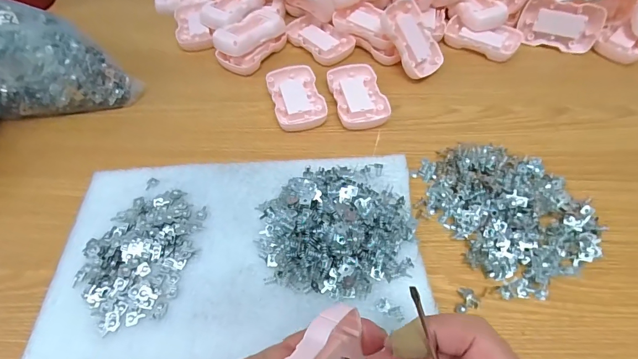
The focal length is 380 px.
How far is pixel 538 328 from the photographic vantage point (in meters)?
0.285

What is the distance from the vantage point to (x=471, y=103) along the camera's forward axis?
0.421 meters

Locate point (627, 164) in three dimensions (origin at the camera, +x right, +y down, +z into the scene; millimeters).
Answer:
(304, -15, 369)

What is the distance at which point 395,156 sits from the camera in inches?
14.62

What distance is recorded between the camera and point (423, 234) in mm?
331

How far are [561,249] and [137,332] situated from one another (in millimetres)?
344

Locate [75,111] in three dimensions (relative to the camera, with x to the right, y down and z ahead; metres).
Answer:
(-0.278, -0.077, 0.429)

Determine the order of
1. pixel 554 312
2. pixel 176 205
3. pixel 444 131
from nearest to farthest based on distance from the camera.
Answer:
1. pixel 554 312
2. pixel 176 205
3. pixel 444 131

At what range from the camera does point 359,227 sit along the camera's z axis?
0.299 meters

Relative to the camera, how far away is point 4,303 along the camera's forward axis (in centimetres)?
31.5

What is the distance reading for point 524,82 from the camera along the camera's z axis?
0.447m

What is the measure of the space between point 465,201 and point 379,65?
211 mm

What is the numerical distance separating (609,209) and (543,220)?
2.83 inches

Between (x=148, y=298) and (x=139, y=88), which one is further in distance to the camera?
(x=139, y=88)

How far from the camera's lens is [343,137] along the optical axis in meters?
0.399

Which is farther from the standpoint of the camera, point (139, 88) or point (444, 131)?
point (139, 88)

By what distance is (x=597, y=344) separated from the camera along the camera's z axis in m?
0.280

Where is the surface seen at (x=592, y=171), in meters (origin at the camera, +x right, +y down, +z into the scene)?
(0.268, -0.008, 0.367)

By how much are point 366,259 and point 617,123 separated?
0.321m

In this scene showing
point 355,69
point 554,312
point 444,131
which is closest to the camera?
point 554,312

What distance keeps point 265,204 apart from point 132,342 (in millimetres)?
146

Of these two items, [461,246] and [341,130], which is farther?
[341,130]

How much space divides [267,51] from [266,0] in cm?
10.8
